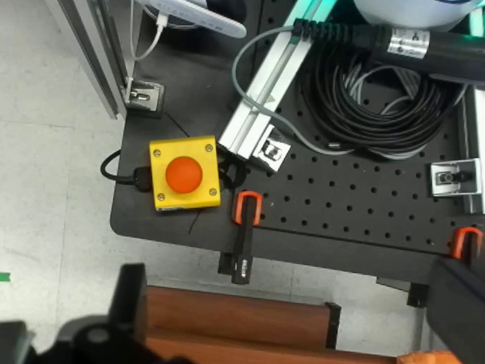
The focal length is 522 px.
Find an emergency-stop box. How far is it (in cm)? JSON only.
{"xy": [185, 172], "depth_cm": 53.9}
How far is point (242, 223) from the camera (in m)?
0.622
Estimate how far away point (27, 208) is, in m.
1.374
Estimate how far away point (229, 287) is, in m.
1.396
